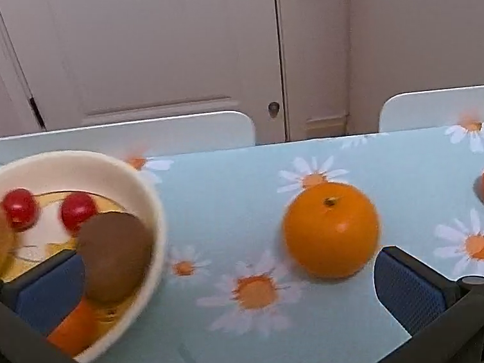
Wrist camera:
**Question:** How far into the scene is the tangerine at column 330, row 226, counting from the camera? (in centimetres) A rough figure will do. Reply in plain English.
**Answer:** From the viewpoint of this photo, the tangerine at column 330, row 226 is 27 cm away.

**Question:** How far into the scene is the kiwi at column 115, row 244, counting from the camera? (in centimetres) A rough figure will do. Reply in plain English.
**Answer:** From the viewpoint of this photo, the kiwi at column 115, row 244 is 28 cm away.

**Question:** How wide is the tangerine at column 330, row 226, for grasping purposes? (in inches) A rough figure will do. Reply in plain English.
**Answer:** Width-wise, the tangerine at column 330, row 226 comes in at 2 in.

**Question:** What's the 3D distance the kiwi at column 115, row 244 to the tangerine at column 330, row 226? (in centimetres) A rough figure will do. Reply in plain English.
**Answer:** The direct distance between the kiwi at column 115, row 244 and the tangerine at column 330, row 226 works out to 13 cm.

